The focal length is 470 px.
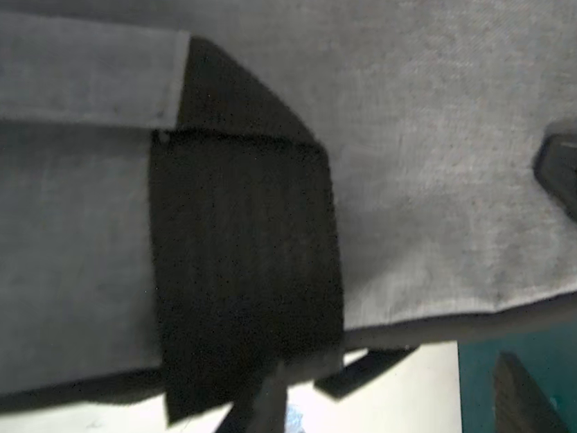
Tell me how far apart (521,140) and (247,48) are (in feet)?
0.271

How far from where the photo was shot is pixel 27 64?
0.102 metres

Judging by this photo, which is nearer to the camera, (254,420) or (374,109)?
(254,420)

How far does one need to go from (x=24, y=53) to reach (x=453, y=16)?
0.347 feet

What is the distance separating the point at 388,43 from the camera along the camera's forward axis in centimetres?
12.4

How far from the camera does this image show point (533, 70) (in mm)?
127

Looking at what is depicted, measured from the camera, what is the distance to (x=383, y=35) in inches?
4.89

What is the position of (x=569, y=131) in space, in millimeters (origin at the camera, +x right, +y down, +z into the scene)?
(86, -24, 127)

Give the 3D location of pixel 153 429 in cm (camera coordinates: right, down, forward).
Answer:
(-4.8, 7.4, 21.2)

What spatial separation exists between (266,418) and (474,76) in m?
0.097

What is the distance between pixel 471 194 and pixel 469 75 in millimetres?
33

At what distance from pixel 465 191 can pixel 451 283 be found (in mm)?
24

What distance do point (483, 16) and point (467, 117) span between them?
31 mm

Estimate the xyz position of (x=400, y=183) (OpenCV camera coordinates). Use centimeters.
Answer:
(3.1, -0.9, 12.7)

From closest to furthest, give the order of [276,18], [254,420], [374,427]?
1. [254,420]
2. [276,18]
3. [374,427]

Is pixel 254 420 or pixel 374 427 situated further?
pixel 374 427

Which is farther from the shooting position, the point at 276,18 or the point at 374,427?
the point at 374,427

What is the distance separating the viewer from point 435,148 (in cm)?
12.7

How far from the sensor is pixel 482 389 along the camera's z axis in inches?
11.41

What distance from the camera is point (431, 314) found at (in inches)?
5.05

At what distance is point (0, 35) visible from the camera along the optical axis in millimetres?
100

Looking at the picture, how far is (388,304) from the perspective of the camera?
0.127 m

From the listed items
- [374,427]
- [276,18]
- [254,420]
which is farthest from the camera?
[374,427]
